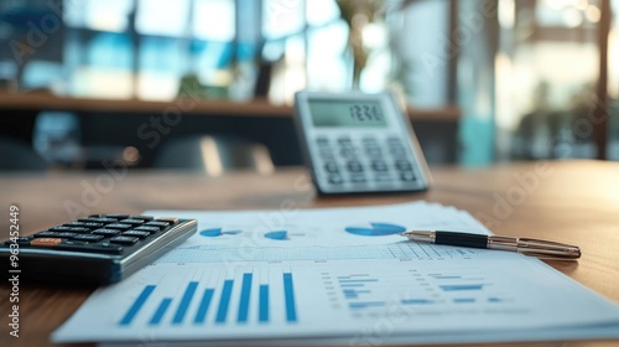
> Determine the physical width of the white calculator at (359, 143). In mm, please.
128
> Measure how far the silver pen at (499, 243) and the pen clip at (547, 249) are from each other. In mm, please.
31
> What's the distance to the white calculator at (359, 143) from the camera position (mm)?
974
> Figure out the length of the pen clip. In mm, please.
41
> how long is the silver pen
In mm, please.
118
